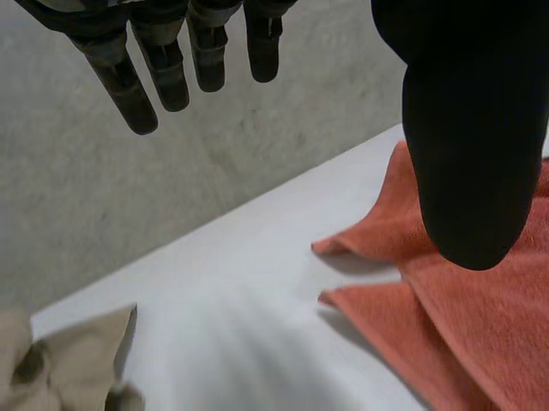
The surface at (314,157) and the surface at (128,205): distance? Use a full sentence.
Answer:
Measured point to point, the surface at (314,157) and the surface at (128,205) are 403 mm apart.
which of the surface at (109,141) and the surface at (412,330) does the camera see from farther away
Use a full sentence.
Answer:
Between the surface at (412,330) and the surface at (109,141), the one that lies farther from the camera is the surface at (109,141).
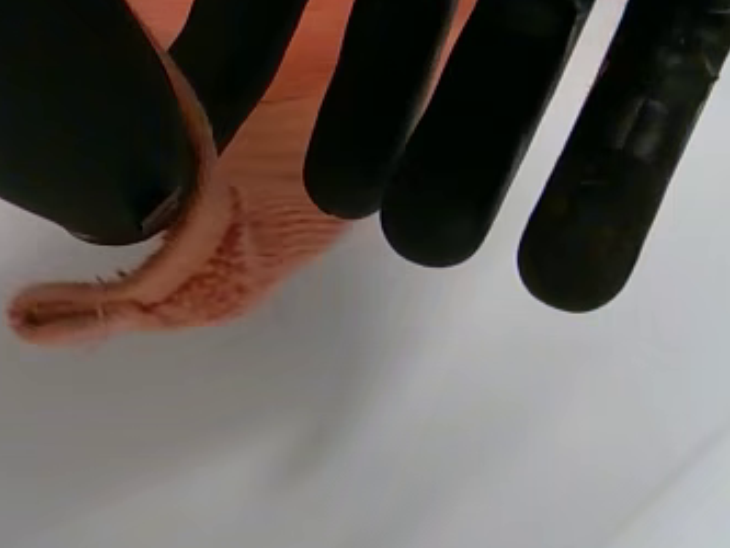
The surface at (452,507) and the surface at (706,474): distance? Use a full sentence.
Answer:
Measured point to point, the surface at (452,507) and the surface at (706,474) are 109 mm apart.
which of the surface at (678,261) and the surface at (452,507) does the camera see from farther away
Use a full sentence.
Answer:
Between the surface at (452,507) and the surface at (678,261), the one that lies farther from the camera is the surface at (678,261).
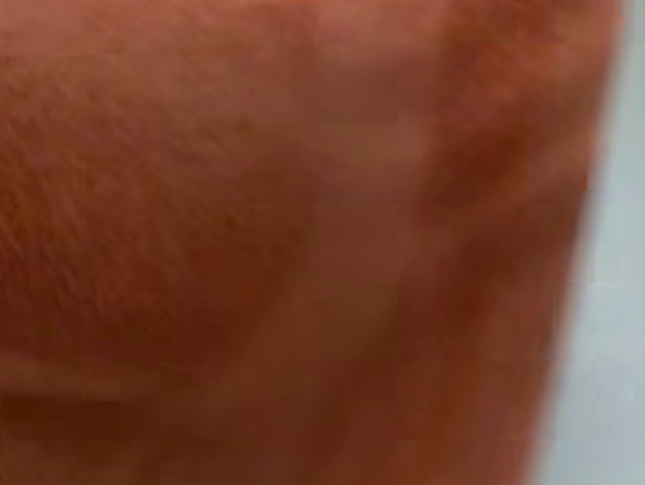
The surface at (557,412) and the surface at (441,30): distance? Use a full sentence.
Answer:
Measured point to point, the surface at (557,412) and the surface at (441,30) are 127 mm apart.
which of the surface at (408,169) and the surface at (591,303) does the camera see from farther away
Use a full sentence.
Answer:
Between the surface at (591,303) and the surface at (408,169), the one that lies farther from the camera is the surface at (591,303).
